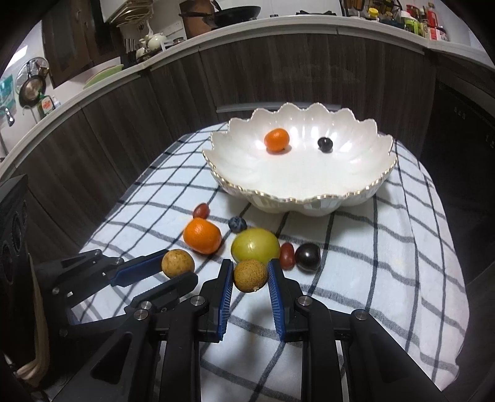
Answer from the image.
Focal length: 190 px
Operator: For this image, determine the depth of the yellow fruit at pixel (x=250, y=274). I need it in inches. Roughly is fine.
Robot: Looks like 4 in.
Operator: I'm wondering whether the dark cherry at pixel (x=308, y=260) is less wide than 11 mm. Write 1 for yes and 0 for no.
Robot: 0
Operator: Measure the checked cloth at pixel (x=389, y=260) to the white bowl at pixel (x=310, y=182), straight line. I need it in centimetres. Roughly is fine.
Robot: The distance is about 15 cm.
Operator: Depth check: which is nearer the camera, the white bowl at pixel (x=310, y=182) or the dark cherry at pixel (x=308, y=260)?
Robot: The dark cherry is the nearer one.
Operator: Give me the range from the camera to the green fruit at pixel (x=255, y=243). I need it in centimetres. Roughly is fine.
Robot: I'd estimate 17 cm.
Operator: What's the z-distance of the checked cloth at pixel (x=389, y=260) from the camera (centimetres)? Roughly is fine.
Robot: I'd estimate 16 cm.
